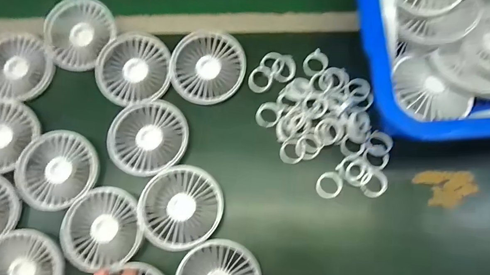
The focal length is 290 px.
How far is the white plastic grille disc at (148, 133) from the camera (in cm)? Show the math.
Edges: (106, 138), (188, 138)
Real span ≈ 9.5 cm
Span in the image = 188 - 106 = 82 px
Distance = focal length * real span / span in the image = 290 * 9.5 / 82 = 33.6 cm
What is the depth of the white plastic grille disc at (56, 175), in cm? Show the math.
Edges: (13, 171), (99, 171)
Real span ≈ 9.9 cm
Span in the image = 99 - 13 = 86 px
Distance = focal length * real span / span in the image = 290 * 9.9 / 86 = 33.4 cm
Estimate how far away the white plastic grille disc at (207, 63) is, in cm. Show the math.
Edges: (169, 67), (246, 67)
Real span ≈ 9.1 cm
Span in the image = 246 - 169 = 77 px
Distance = focal length * real span / span in the image = 290 * 9.1 / 77 = 34.3 cm
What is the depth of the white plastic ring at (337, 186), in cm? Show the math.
Edges: (315, 185), (343, 185)
Real span ≈ 3.1 cm
Span in the image = 343 - 315 = 28 px
Distance = focal length * real span / span in the image = 290 * 3.1 / 28 = 32.1 cm
